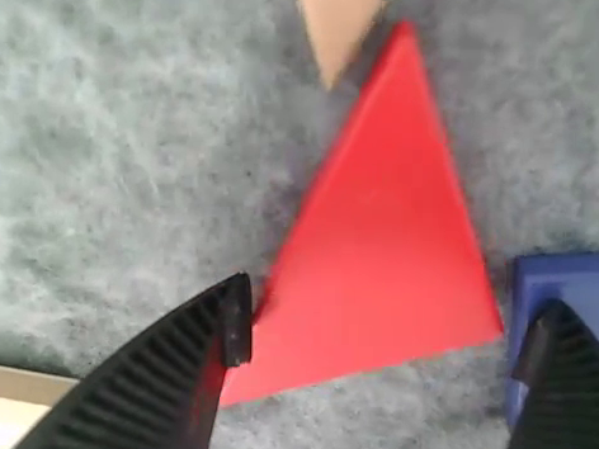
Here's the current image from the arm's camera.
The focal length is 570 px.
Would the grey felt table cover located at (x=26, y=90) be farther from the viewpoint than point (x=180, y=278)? no
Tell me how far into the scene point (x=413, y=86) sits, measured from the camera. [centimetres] about 9.1cm
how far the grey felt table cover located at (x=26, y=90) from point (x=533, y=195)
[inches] about 3.7in
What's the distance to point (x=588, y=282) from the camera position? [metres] about 0.113m
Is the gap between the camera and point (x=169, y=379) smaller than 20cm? yes
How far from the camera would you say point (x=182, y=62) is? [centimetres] about 9.5cm
